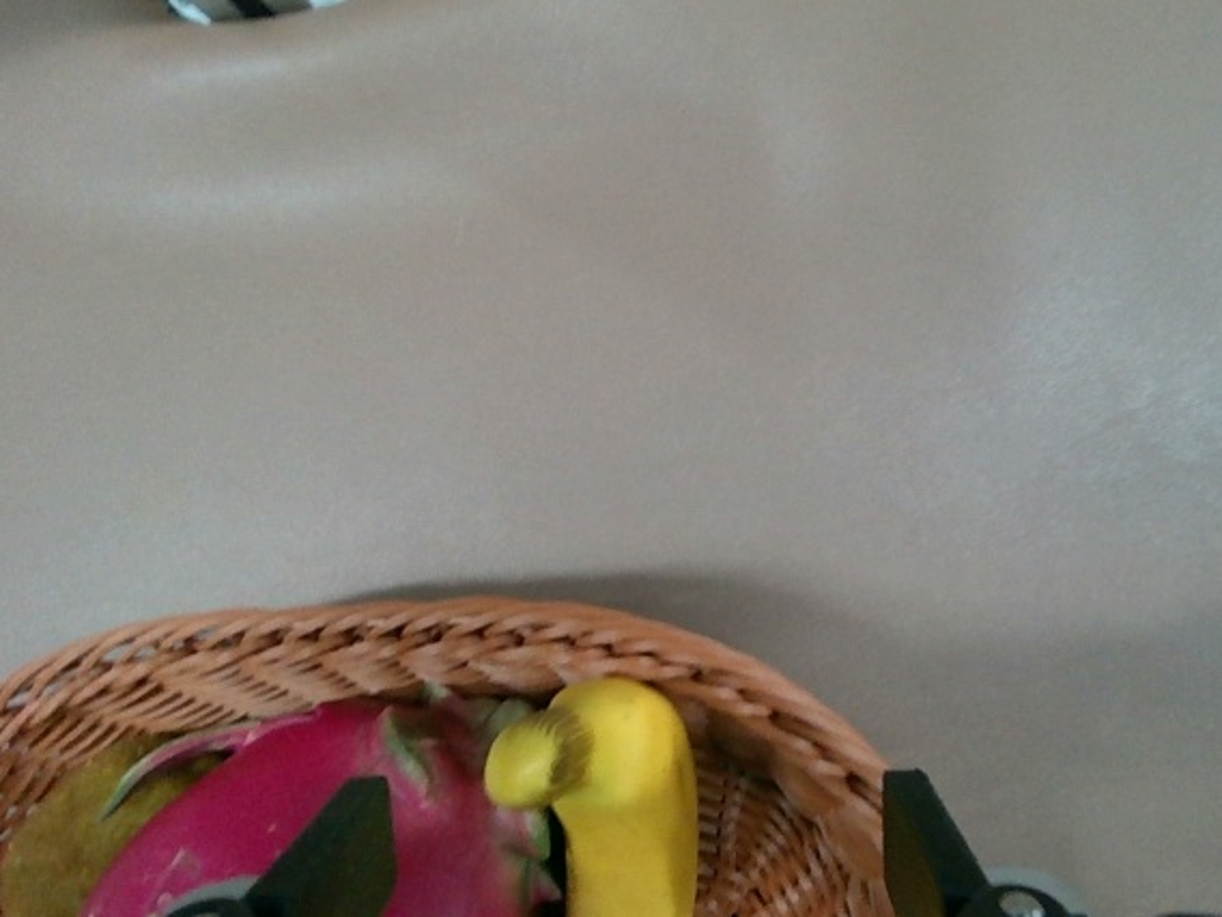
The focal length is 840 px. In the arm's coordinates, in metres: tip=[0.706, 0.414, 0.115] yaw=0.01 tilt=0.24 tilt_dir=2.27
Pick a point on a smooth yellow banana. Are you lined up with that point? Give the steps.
Smooth yellow banana: pixel (605, 756)
Going straight down, the gripper lands at: (674, 740)
Error right in the picture ≈ -0.013 m
Error up in the picture ≈ 0.000 m
Picture right, in the arm's axes = (cos(yaw), sin(yaw)) = (cos(0.01), sin(0.01)) = (1.000, 0.010)
Picture up, in the arm's axes = (-sin(yaw), cos(yaw)) = (-0.010, 1.000)
Move = error right · picture right + error up · picture up = -0.013 · (1.000, 0.010) + 0.000 · (-0.010, 1.000) = (-0.013, 0.000) m
Goal = tip + move = (0.706, 0.414) + (-0.013, 0.000) = (0.693, 0.414) m
Distance to move = √((-0.013)² + 0.000²) = 0.013 m
Lined up (within 0.02 m)? 0.013 < 0.02, so yes
